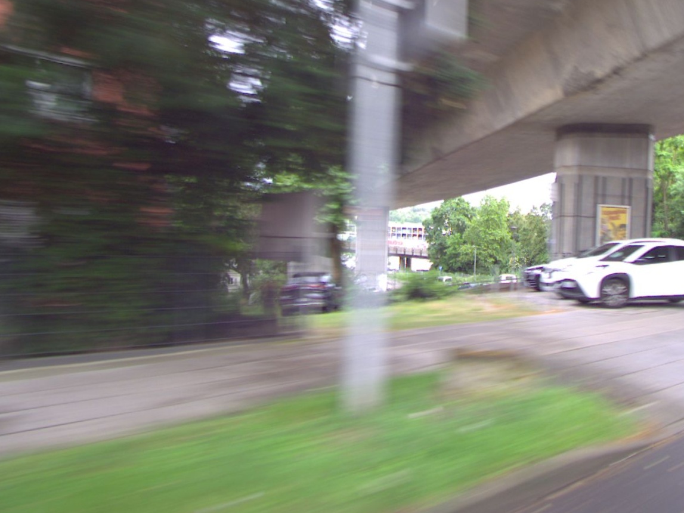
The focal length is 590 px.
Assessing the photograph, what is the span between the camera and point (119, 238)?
697cm

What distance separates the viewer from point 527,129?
81.1ft

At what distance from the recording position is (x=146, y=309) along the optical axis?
24.5 ft

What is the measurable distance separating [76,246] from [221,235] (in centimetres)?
160

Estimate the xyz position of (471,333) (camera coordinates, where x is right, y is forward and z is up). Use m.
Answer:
(1.89, 8.48, -1.07)

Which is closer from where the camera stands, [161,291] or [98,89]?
[98,89]

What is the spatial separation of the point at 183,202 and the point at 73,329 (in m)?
1.82

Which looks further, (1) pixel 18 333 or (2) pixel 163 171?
(2) pixel 163 171

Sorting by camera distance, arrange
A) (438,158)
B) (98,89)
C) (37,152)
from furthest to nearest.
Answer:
(438,158) > (37,152) > (98,89)

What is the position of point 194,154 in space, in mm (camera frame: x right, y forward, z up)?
(-1812, 7486, 1213)

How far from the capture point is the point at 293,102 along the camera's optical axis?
5809mm

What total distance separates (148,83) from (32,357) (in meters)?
3.62

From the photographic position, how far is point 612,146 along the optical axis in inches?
901

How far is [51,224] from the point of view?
6695 mm

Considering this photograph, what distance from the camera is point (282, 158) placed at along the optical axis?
8412 millimetres

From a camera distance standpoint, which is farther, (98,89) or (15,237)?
(15,237)

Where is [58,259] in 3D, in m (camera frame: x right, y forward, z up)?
(-3.02, 6.64, -0.02)

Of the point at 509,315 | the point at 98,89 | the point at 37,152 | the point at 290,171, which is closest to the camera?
the point at 98,89

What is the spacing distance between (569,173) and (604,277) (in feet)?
38.3

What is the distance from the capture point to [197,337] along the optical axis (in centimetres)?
846

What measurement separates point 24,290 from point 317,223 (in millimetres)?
20816

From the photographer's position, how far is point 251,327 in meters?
8.89

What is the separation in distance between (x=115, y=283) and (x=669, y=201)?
150 ft
